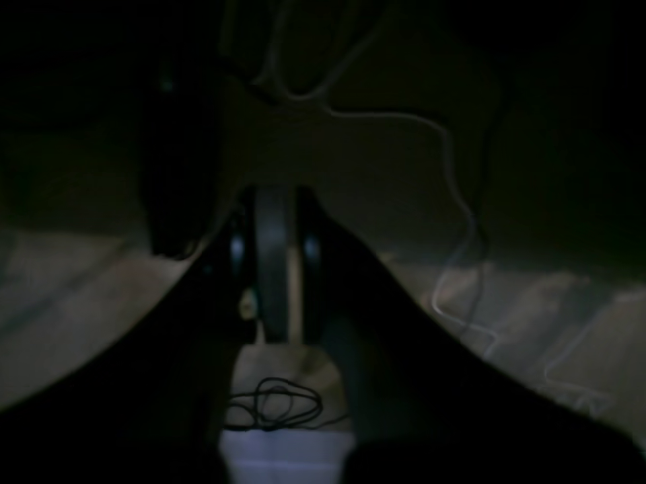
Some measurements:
distance camera the spot at (490, 341)
Options: 94.5 centimeters | 54.9 centimeters

94.5 centimeters

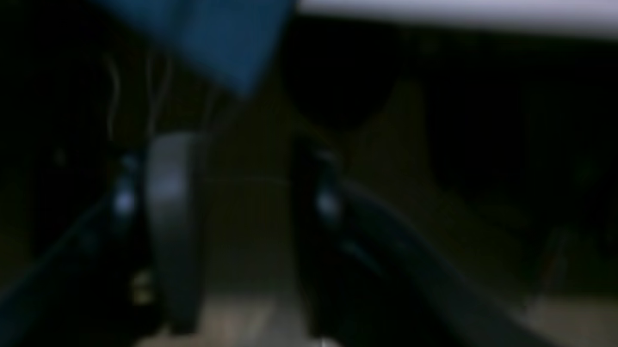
distance camera the spot at (605, 18)
Options: 6.9 centimeters | 17.5 centimeters | 11.0 centimeters

17.5 centimeters

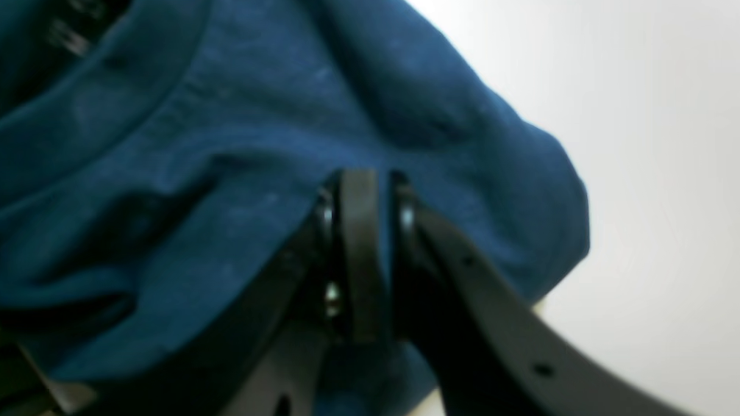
distance camera the spot at (638, 347)
Options: 10.1 centimeters | 17.2 centimeters

17.2 centimeters

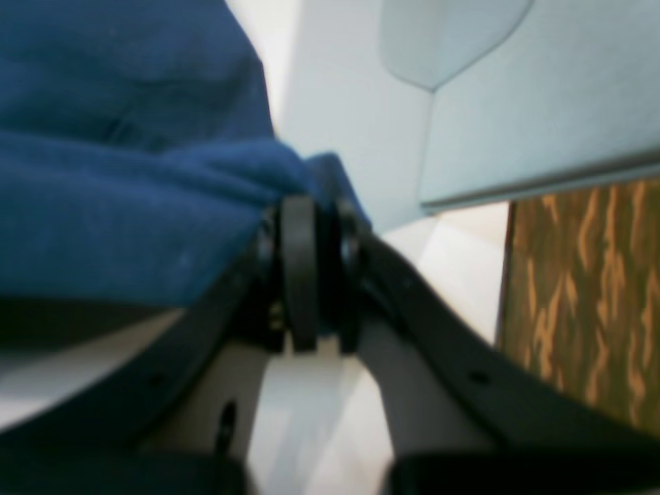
distance camera the spot at (317, 138)
Options: 28.3 centimeters | 6.9 centimeters | 57.3 centimeters | 14.0 centimeters

28.3 centimeters

